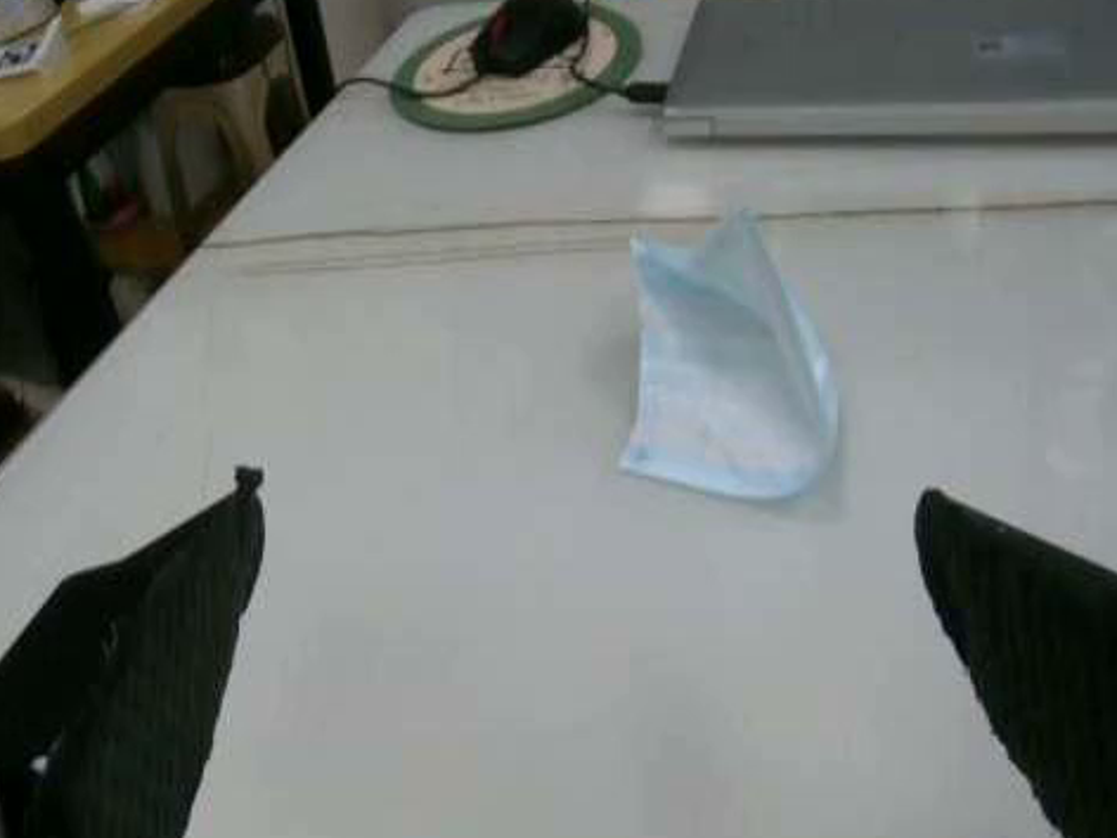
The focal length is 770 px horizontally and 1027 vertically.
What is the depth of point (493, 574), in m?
0.32
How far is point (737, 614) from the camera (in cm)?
28.6
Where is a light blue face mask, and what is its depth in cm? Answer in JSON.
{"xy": [739, 389], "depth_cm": 35.9}
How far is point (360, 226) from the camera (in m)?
0.52
